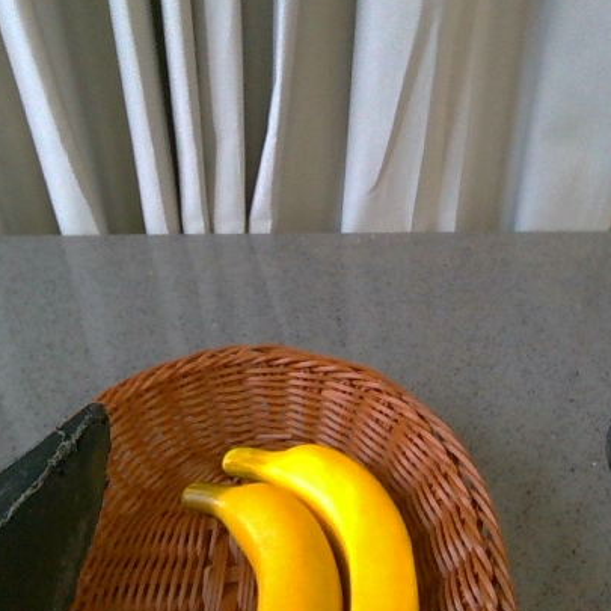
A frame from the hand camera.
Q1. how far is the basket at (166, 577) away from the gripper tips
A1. 10.4 inches.

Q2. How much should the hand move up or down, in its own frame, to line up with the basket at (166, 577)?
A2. 8.7 inches down.

